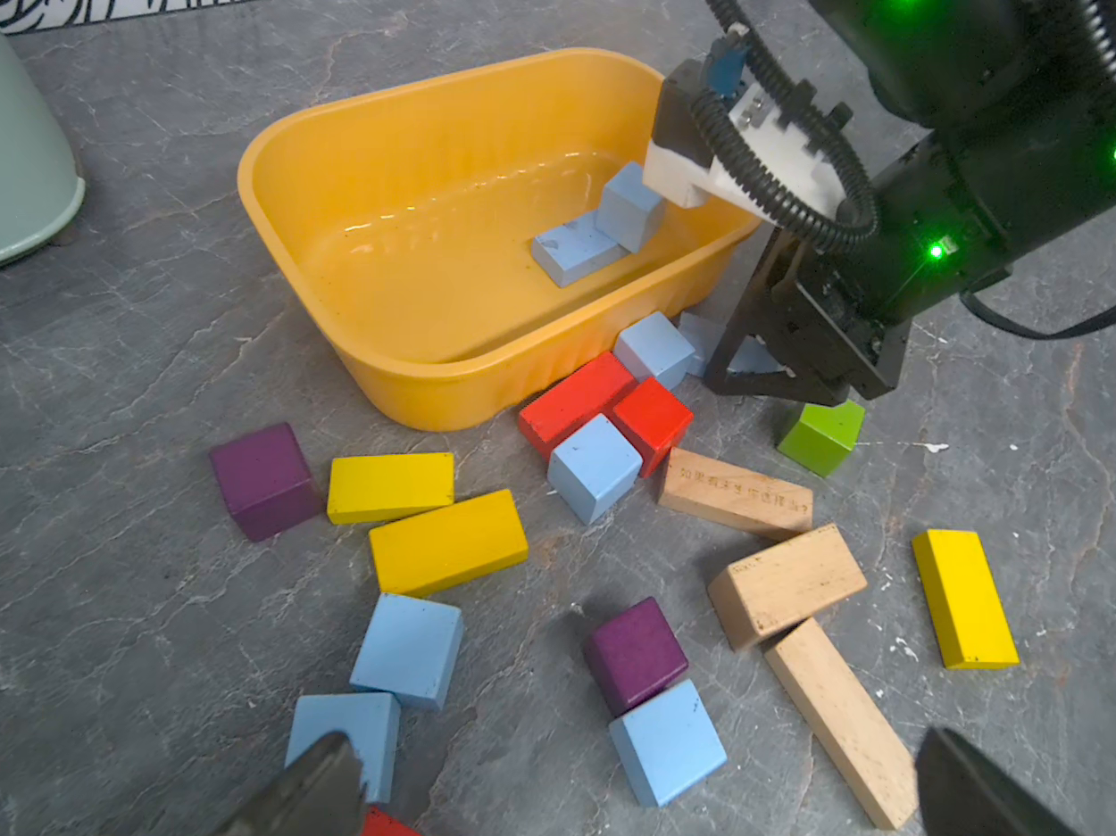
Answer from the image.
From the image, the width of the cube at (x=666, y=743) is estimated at 3 cm.
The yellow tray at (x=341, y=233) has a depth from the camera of 33 cm.
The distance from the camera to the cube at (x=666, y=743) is 21 cm.
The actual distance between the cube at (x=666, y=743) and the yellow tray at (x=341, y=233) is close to 29 cm.
